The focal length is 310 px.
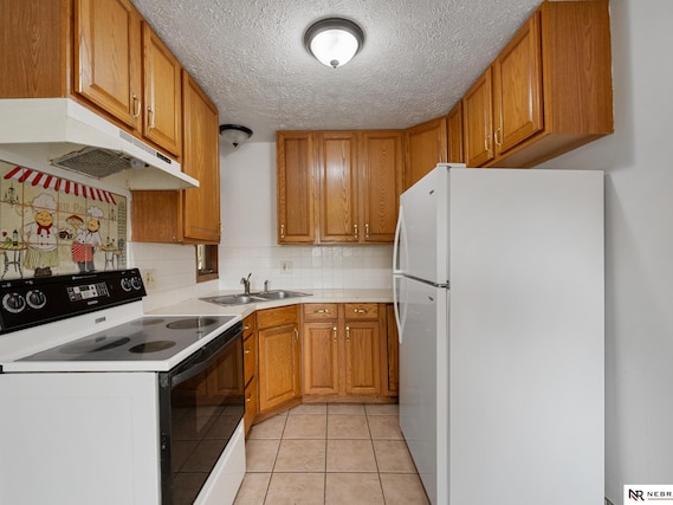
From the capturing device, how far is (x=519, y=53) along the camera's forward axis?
1543 millimetres

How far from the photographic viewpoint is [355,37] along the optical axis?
1.46 meters

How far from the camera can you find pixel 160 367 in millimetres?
930

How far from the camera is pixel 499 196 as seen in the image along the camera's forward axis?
136 centimetres

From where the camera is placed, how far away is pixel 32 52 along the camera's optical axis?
970 mm

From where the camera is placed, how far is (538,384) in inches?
53.9

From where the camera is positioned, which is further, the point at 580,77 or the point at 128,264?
the point at 128,264

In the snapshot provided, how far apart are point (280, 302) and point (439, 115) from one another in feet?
6.24

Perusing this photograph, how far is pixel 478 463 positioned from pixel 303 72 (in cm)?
215

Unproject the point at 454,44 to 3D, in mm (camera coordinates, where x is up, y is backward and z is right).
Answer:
(1061, -1608, 598)

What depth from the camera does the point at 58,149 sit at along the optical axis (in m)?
1.08

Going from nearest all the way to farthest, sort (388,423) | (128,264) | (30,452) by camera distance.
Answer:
1. (30,452)
2. (128,264)
3. (388,423)

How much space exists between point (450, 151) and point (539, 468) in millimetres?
2042

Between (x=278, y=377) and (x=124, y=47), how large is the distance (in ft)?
6.92

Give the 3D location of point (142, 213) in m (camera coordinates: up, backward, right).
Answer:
(0.23, -1.74, -1.13)

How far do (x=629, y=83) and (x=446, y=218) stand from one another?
3.03ft

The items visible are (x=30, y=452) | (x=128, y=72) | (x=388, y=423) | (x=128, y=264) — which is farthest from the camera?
(x=388, y=423)

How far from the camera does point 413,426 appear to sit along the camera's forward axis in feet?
5.69

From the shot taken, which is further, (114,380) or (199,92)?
(199,92)

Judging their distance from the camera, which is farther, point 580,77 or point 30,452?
point 580,77

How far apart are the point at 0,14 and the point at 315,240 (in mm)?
2081

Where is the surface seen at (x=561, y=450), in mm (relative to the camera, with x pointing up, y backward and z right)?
(-840, -1361, 950)

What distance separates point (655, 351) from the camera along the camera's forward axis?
1251mm
